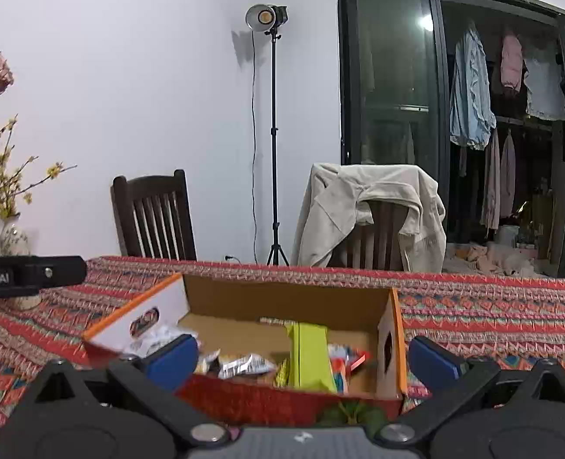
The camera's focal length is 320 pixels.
**Would you say the spot at column 386, row 69 or the spot at column 79, row 221 is farther from the camera?**
the spot at column 386, row 69

**In three-dimensional space, how far apart are the spot at column 388, row 225 and the spot at column 509, row 215?**
2.43 metres

**How far are the spot at column 79, row 221 and the spot at column 386, row 69 from each other?**
1.92 metres

**How much farther from the camera is the spot at column 456, row 216 than the spot at column 435, row 66?**
1.28 metres

**From the camera, how far is the spot at column 509, row 215?**
2.70 metres

